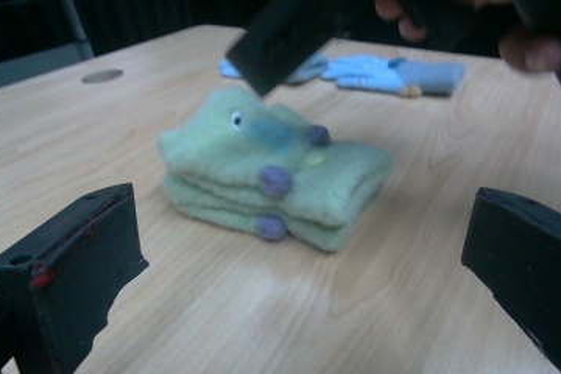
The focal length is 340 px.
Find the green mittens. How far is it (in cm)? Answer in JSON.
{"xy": [275, 167], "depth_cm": 16.0}
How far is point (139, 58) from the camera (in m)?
0.467
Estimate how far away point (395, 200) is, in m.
0.197
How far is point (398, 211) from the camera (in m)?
0.189
